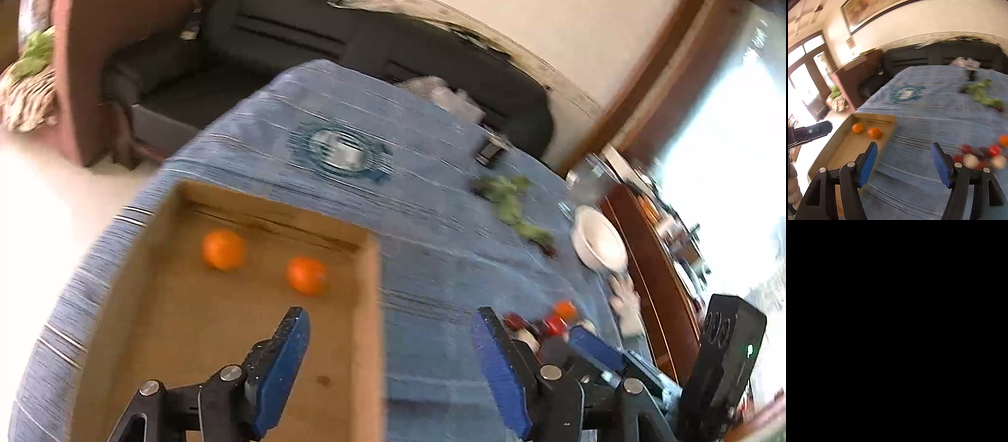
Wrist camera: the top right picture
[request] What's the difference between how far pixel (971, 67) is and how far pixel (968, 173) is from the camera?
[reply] about 30.4 centimetres
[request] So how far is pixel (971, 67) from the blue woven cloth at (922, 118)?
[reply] about 34.6 centimetres
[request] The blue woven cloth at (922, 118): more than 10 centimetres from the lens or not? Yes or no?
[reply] yes
